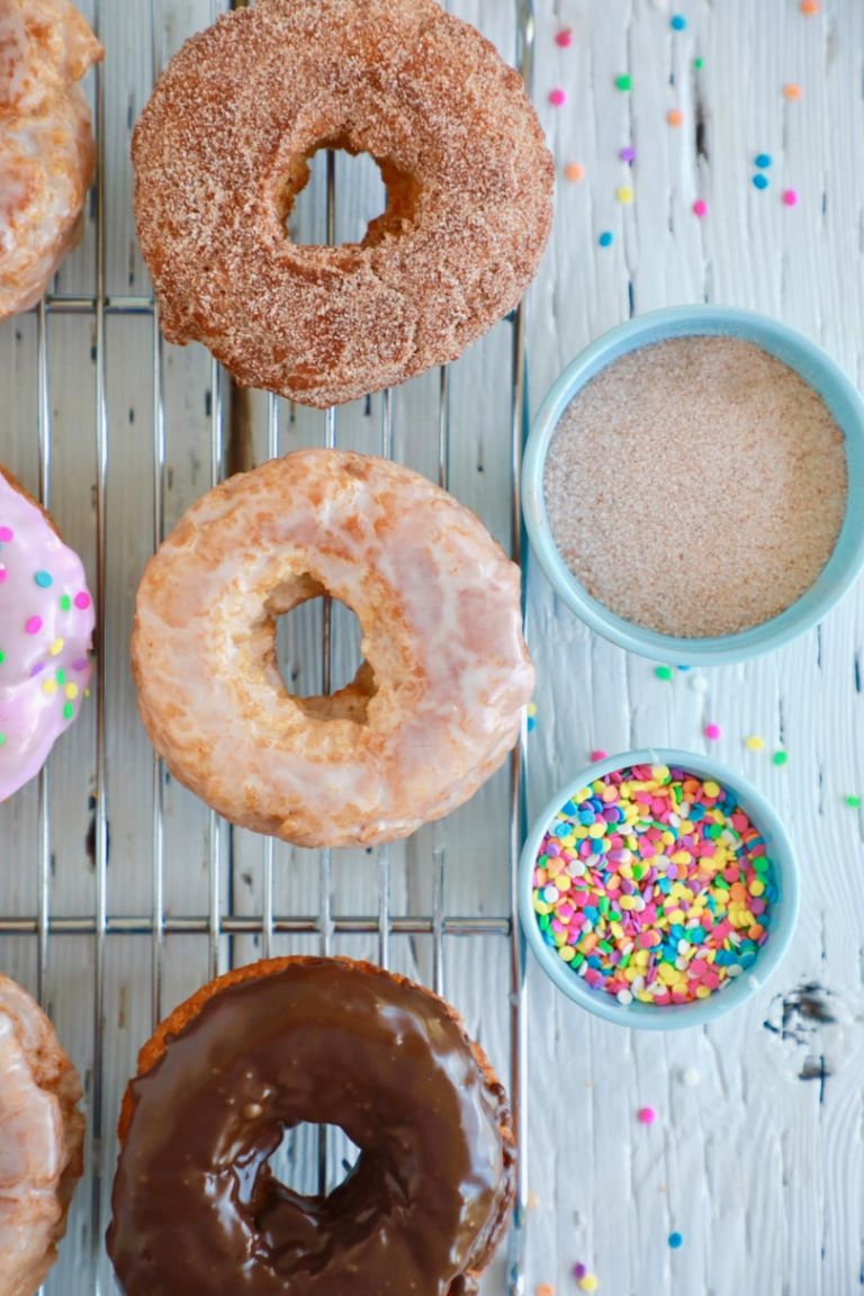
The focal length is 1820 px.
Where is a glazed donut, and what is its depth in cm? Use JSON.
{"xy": [396, 687], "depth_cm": 39.0}
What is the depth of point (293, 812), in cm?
38.6
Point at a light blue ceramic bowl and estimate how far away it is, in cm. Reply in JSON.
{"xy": [777, 906], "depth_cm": 40.7}
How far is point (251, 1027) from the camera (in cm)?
37.6
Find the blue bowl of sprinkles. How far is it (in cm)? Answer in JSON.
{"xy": [726, 953], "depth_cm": 41.1}
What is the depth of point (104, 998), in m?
0.418
